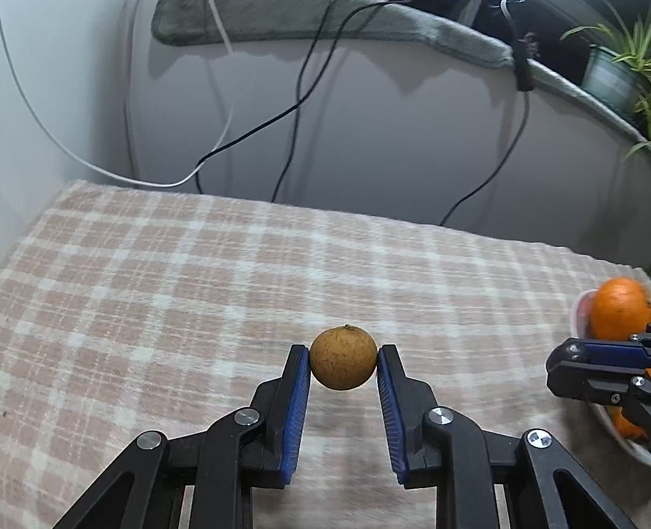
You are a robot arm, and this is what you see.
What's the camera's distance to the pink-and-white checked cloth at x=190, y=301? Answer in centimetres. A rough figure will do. Maybe 19 cm.
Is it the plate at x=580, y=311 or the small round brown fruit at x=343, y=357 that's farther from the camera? The plate is further.
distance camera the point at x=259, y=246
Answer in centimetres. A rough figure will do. 23 cm, roughly.
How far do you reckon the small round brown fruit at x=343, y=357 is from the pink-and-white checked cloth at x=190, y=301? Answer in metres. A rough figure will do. I get 0.12 m.
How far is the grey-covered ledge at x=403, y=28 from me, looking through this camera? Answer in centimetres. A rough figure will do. The camera is 28 cm from the grey-covered ledge at x=403, y=28.
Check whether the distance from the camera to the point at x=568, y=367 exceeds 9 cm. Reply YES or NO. YES
